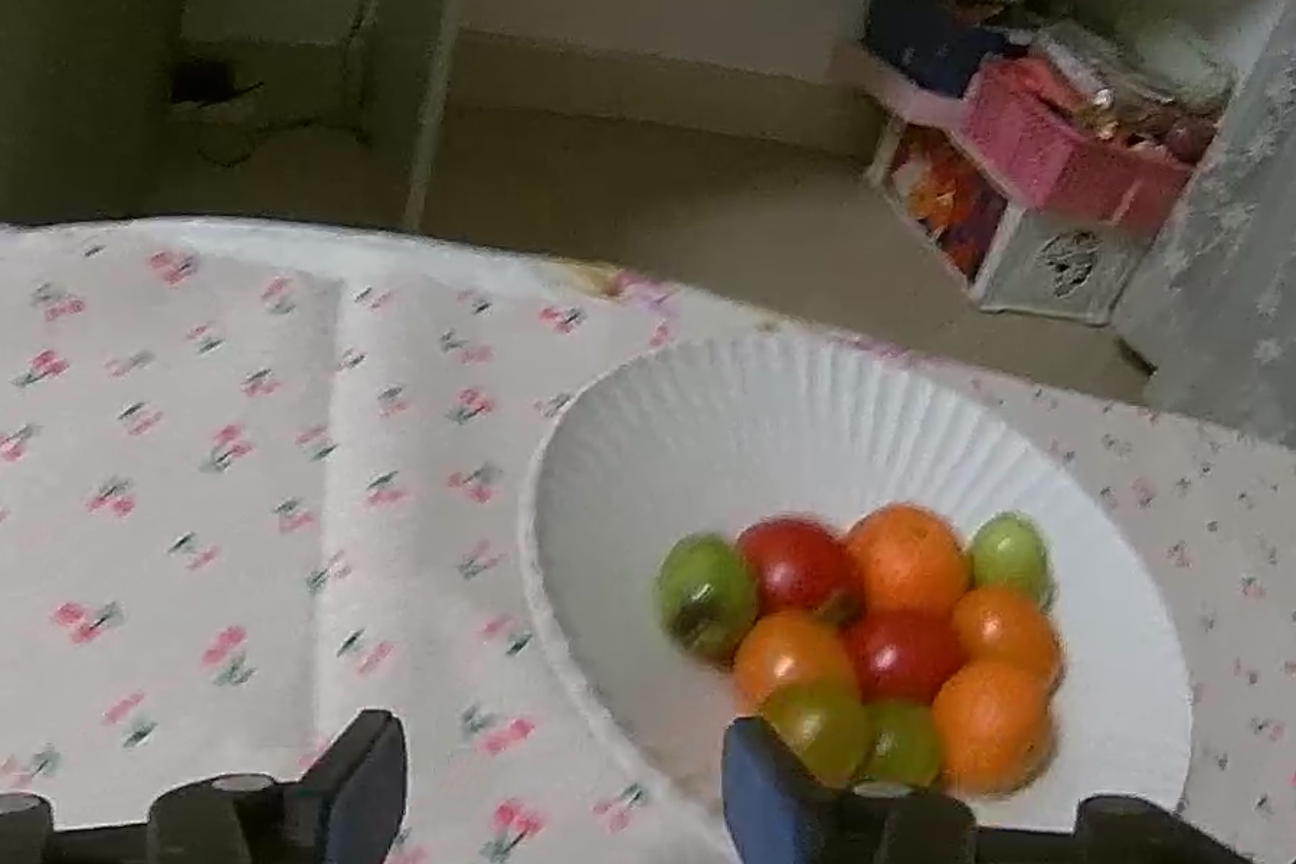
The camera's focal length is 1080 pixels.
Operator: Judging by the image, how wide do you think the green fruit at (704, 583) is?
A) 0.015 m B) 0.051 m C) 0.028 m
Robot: C
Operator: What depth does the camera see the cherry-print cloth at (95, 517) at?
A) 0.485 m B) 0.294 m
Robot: B
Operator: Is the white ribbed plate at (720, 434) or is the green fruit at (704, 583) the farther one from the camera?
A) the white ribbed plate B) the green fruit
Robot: A
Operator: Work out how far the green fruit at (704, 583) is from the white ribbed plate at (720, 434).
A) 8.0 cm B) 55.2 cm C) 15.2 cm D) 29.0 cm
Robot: A
